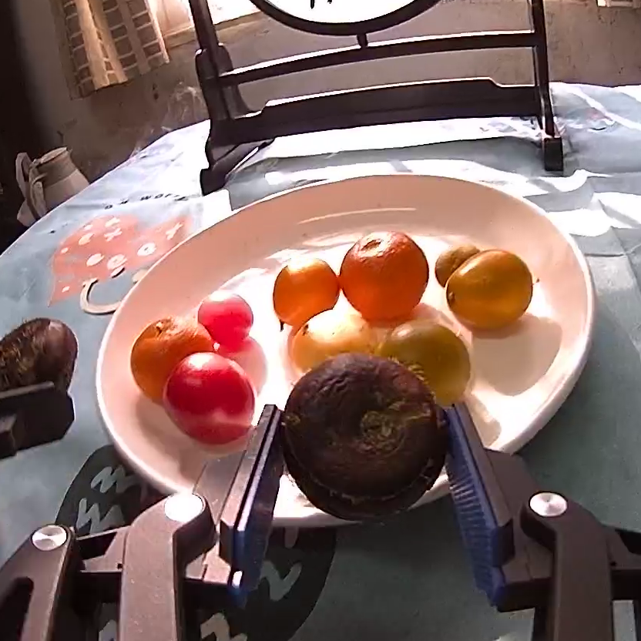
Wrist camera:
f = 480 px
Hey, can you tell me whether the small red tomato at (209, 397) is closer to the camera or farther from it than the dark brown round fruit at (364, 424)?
Farther

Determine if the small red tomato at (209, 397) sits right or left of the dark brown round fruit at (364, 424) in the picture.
Left

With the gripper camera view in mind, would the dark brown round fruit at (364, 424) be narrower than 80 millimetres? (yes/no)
Yes

